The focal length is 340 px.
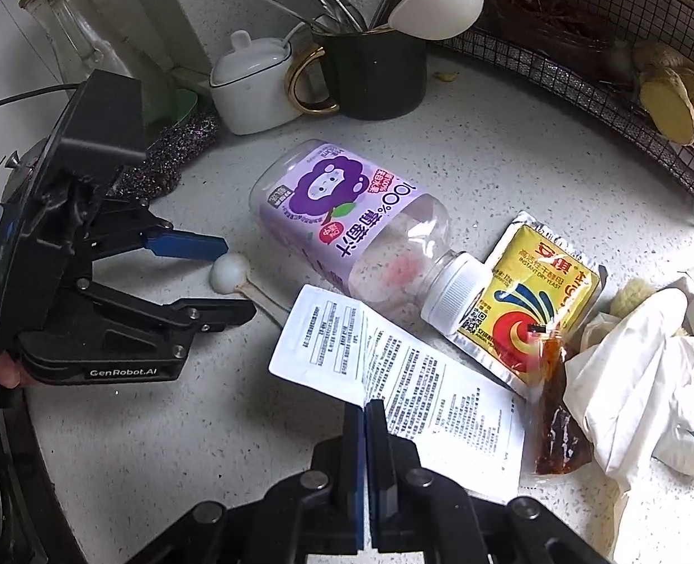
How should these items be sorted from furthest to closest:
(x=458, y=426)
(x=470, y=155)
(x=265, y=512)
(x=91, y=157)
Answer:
(x=470, y=155) > (x=458, y=426) > (x=91, y=157) > (x=265, y=512)

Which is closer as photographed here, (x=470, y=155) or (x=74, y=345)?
(x=74, y=345)

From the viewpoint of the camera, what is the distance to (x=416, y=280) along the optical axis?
163 millimetres

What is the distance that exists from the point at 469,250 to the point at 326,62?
0.605 feet

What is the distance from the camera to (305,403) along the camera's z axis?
17.8 centimetres

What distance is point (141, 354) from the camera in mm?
147

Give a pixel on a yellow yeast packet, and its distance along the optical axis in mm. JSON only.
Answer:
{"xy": [533, 288], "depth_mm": 177}

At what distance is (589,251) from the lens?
187mm

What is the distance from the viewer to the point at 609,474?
11.1 cm

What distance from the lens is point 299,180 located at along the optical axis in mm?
183

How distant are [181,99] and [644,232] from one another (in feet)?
1.55

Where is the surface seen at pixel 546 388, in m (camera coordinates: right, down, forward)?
(0.103, 0.052, 0.146)

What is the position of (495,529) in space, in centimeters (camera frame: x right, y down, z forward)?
(3.5, 5.7, 5.8)

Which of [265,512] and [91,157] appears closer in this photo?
[265,512]

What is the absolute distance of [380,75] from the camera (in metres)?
0.24

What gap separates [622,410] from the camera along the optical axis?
0.12 m

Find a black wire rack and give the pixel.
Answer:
(639,81)

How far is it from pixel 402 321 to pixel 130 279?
0.23 metres

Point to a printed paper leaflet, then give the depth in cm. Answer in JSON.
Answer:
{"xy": [393, 375], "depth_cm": 14.4}

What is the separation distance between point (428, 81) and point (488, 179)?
0.492 feet

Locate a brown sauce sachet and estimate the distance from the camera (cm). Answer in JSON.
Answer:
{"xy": [555, 428], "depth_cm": 13.3}
